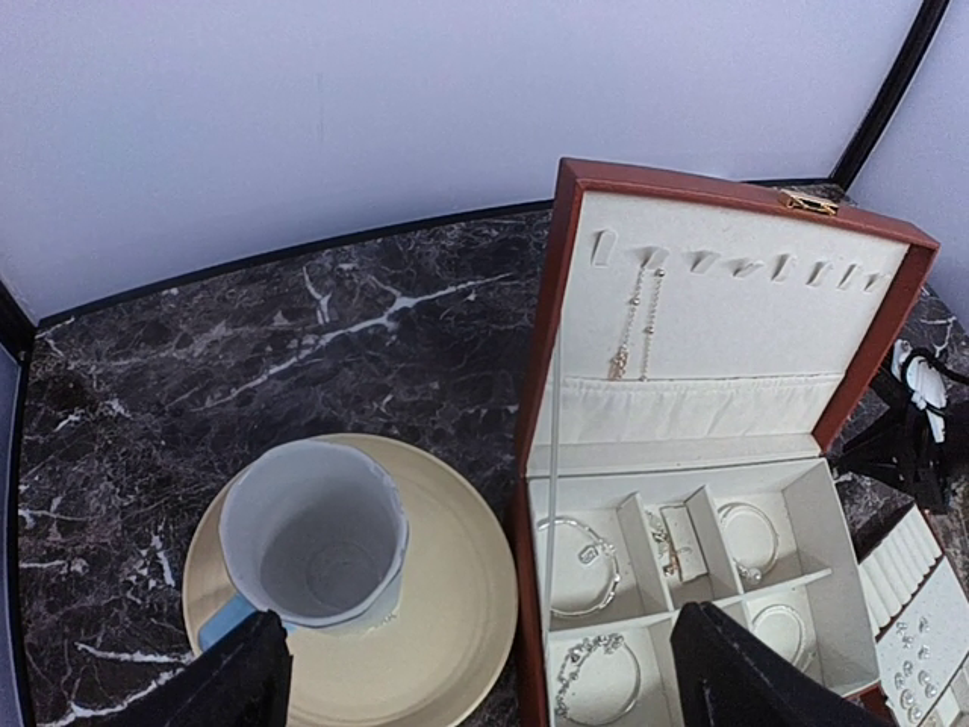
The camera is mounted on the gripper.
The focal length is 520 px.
If I poke the mug on its left side, will it slide toward the centre of the photo? Answer: yes
Splitting the photo into two halves along a vertical line through the gripper, is the mug missing from the right or left part? Answer: right
